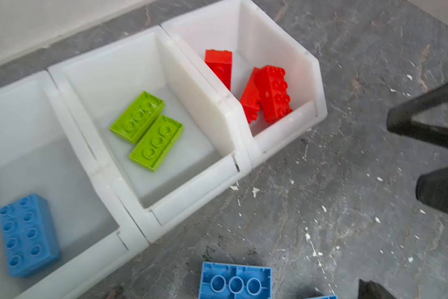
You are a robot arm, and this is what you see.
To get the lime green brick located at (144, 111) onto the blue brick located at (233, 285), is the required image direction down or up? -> Down
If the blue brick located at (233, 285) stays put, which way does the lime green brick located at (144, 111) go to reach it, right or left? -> Right
